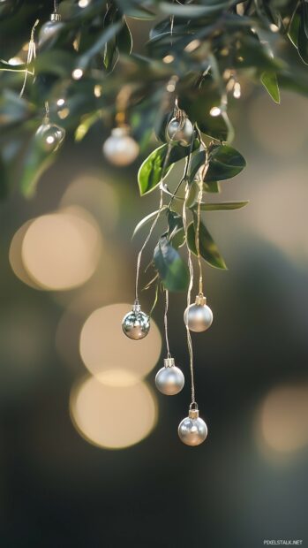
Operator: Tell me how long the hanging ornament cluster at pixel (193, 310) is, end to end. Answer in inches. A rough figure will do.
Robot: 14 inches
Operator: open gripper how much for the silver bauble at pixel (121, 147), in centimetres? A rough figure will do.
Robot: 3 centimetres
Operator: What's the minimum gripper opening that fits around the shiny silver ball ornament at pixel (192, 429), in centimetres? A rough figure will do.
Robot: 3 centimetres
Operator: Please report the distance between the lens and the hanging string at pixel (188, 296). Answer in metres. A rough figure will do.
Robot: 1.07 metres
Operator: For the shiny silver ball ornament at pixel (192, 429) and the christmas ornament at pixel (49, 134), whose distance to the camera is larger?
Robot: the shiny silver ball ornament
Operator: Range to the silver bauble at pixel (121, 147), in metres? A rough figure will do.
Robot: 0.89 metres
